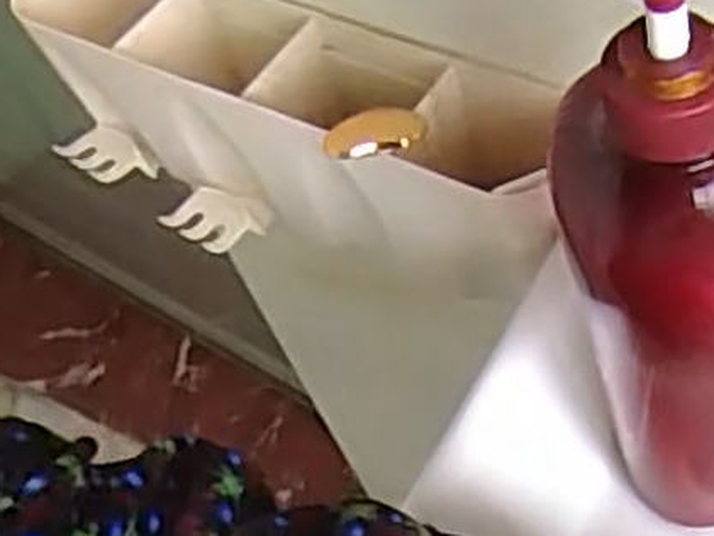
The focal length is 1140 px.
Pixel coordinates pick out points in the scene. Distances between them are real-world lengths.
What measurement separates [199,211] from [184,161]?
31 millimetres

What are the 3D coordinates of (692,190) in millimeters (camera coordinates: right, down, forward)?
(82, -18, 271)

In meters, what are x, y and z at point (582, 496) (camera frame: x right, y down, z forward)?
(0.087, 0.088, 0.444)

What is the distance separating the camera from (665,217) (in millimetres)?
279

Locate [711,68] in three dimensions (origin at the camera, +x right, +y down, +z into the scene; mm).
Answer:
(83, -47, 257)

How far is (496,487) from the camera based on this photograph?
1.429 feet

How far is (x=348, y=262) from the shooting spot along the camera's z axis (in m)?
0.785

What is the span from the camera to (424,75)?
0.531 m

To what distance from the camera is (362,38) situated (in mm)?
552

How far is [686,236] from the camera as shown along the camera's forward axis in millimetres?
278

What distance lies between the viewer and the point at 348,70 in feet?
1.850

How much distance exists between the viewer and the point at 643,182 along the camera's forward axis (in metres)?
0.279

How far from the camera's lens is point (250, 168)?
1.990 ft
